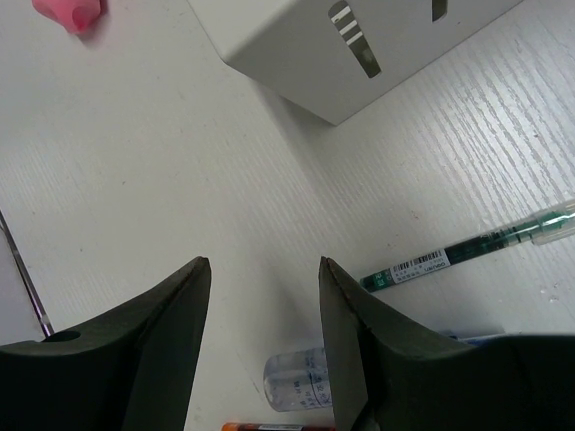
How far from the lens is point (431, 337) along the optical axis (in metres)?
0.077

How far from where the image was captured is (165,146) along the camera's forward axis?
10.64 inches

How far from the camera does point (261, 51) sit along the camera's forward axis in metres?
0.111

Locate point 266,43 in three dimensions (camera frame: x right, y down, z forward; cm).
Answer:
(-0.6, -4.8, 10.9)

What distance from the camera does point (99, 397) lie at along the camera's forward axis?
5.9 cm

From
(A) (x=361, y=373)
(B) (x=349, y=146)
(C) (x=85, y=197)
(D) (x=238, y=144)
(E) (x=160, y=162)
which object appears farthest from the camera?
(C) (x=85, y=197)

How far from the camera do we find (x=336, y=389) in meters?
0.111

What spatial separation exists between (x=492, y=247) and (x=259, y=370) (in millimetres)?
159

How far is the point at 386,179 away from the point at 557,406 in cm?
19.3

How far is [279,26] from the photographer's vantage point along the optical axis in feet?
0.345

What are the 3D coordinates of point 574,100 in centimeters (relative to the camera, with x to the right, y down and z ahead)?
(13.4, -5.3, 18.4)

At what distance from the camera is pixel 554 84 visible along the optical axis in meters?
0.186

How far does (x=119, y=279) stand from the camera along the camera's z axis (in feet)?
0.960

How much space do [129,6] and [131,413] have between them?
28.6cm

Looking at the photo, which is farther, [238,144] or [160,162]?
[160,162]

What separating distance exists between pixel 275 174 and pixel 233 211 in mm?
38

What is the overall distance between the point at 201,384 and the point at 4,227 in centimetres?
22.9

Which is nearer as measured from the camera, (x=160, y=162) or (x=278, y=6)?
(x=278, y=6)

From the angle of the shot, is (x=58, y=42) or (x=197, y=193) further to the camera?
(x=58, y=42)

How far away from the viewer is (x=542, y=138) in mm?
189

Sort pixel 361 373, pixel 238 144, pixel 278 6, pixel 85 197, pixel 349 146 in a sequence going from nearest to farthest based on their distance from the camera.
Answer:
pixel 361 373, pixel 278 6, pixel 349 146, pixel 238 144, pixel 85 197

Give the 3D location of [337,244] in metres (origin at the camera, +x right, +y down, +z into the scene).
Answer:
(0.029, 0.017, 0.229)

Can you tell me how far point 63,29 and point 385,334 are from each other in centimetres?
33.7
